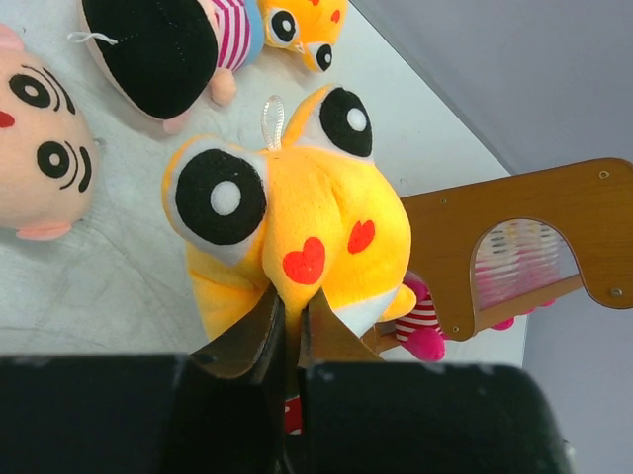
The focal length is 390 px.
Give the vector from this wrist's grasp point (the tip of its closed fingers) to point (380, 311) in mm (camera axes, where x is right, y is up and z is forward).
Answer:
(31, -11, 7)

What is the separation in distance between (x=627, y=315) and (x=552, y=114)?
0.41 m

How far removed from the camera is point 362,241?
0.14 m

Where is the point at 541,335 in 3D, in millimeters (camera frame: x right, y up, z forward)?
(490, -203, 831)

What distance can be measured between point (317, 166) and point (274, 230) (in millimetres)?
28

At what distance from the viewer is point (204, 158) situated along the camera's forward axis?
0.12 metres

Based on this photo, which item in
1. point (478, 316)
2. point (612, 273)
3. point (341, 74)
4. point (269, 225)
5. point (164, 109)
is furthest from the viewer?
point (341, 74)

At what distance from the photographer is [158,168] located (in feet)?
1.21

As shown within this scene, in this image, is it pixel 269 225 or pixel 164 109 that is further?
pixel 164 109

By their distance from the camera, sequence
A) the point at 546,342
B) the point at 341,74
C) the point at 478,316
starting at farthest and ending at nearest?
the point at 546,342 > the point at 341,74 > the point at 478,316

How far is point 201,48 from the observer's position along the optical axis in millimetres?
309

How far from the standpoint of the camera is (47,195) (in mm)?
240

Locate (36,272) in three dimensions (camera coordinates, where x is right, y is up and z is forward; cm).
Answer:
(-22.0, -2.4, 30.4)

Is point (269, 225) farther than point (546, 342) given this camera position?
No

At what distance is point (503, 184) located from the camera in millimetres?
333

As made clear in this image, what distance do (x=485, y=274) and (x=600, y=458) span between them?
0.45 m

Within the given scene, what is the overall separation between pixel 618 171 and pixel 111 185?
0.40 m

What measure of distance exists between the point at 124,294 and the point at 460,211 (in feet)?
1.04

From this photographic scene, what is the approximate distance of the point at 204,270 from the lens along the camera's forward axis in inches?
5.58

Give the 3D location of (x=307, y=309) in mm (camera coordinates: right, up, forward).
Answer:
(-2, -19, 110)

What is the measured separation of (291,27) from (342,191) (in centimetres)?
33.6

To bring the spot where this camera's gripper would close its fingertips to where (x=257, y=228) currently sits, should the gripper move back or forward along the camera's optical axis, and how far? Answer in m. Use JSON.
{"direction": "back", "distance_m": 0.028}

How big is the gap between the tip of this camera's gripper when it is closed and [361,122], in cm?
6.7

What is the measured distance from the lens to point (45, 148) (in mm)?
234

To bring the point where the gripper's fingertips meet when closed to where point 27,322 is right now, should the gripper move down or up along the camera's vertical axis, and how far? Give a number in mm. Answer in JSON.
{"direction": "down", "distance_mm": 46}

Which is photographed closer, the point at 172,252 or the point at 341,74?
the point at 172,252

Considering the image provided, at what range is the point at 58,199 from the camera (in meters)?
0.25
